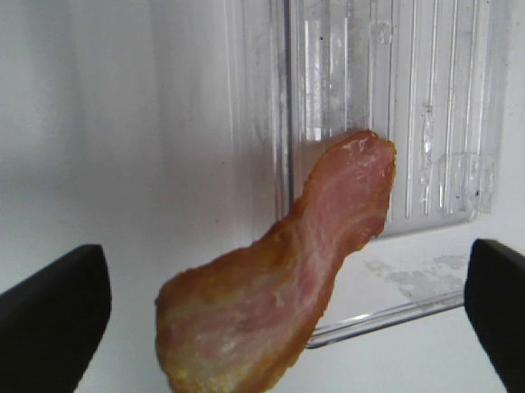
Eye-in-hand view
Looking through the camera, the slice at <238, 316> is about 0.11 m away.
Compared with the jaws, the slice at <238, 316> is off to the left.
